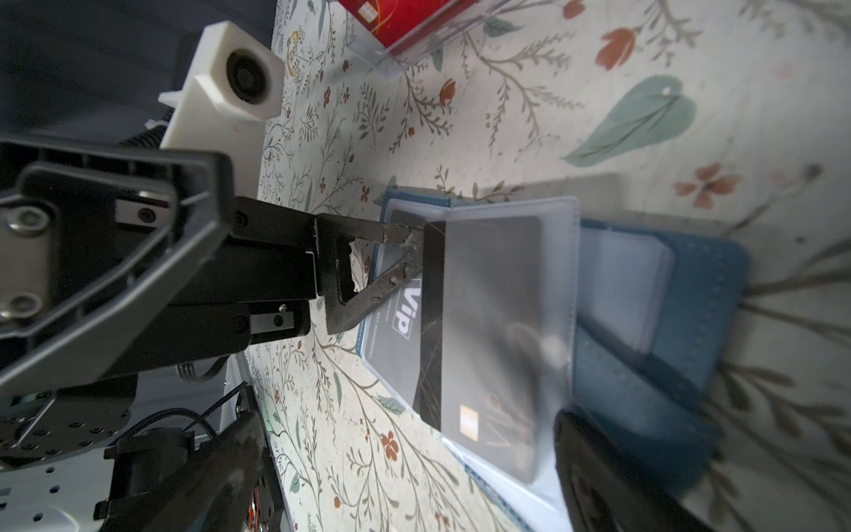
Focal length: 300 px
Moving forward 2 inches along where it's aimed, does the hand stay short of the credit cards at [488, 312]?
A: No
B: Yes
A
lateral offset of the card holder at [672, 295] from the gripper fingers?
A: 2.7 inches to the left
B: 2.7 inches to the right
B
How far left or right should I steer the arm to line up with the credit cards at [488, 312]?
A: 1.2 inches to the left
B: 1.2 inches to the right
B
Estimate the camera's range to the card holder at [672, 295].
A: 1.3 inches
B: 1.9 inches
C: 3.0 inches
C
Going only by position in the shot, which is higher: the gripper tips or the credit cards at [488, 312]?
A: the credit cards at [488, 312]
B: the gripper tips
A
